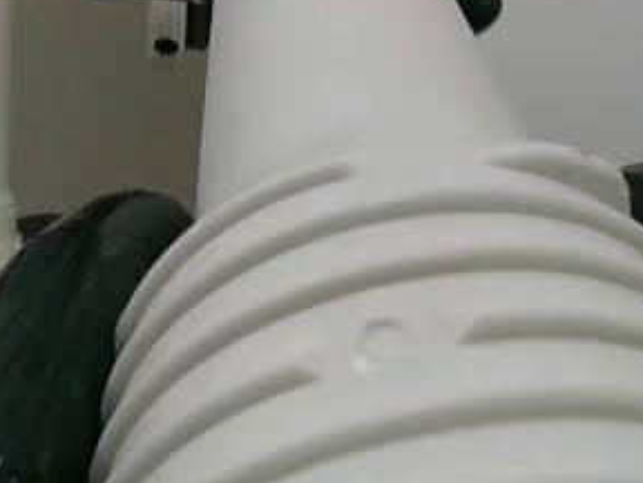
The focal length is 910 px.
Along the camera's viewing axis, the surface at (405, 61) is 8.4 cm out.
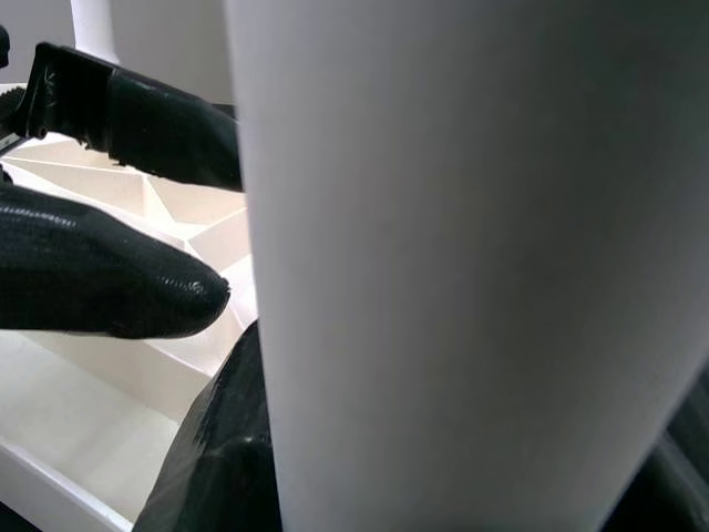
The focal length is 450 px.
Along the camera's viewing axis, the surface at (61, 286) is 7.6 cm out.
